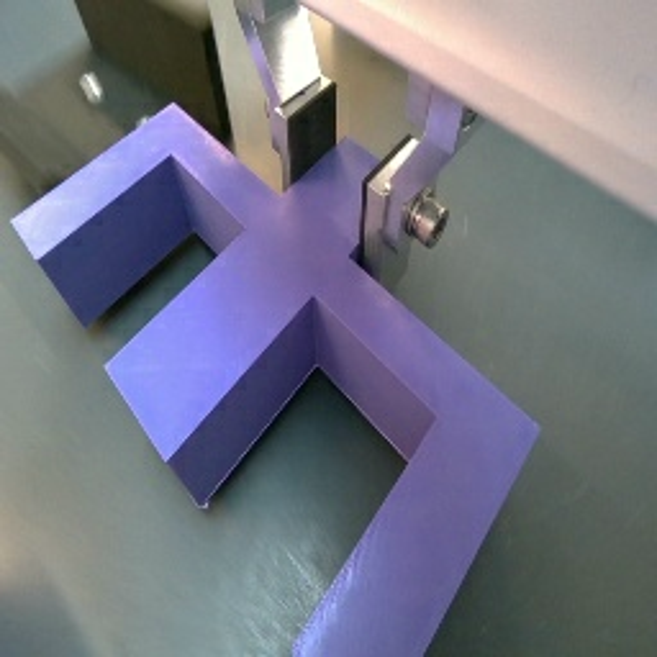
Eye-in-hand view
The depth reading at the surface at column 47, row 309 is 164mm.
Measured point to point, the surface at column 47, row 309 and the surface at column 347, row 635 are 153mm apart.
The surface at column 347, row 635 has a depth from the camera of 87mm.
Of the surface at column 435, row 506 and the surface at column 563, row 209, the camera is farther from the surface at column 563, row 209.
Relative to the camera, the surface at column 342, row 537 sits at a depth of 123mm.
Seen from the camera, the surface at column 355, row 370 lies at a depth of 132mm.
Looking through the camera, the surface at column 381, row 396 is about 128mm away.
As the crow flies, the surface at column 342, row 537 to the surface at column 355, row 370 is 39mm.
